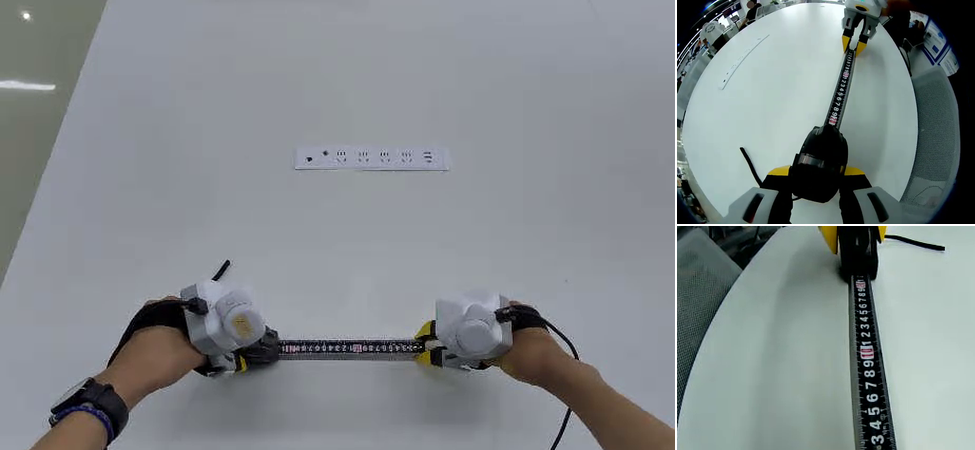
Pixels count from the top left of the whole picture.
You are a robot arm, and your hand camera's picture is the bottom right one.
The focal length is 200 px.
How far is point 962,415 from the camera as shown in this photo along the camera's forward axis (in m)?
0.115

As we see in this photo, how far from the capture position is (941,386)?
0.136 m

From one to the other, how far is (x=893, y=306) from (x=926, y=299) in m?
0.041

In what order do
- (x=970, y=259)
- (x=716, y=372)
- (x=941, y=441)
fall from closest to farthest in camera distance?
1. (x=941, y=441)
2. (x=716, y=372)
3. (x=970, y=259)

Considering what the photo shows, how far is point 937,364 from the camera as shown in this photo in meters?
0.149

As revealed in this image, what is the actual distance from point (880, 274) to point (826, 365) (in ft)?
0.491

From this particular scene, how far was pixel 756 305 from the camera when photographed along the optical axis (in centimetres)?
27.5

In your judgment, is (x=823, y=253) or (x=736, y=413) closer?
(x=736, y=413)

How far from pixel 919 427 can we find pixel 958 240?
1.257 ft

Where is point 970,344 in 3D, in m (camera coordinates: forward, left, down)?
(0.153, -0.134, 0.002)

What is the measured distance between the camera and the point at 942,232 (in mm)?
346

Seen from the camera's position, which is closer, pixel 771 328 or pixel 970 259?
pixel 771 328

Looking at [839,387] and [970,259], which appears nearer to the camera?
[839,387]

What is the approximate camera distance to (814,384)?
16.7 cm

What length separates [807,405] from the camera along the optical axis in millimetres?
156

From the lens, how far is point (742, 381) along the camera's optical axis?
0.192 m

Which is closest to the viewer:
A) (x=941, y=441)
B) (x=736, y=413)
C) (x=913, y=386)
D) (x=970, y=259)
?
(x=941, y=441)

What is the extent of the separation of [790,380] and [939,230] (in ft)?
1.417

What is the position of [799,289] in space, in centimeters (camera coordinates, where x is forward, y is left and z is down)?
(26.9, 3.9, -6.6)

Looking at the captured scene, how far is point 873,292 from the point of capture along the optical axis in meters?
0.229

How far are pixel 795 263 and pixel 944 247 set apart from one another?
25.0 centimetres

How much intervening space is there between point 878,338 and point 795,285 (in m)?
0.162

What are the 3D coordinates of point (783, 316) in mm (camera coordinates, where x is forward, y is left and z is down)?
(239, 52, -27)
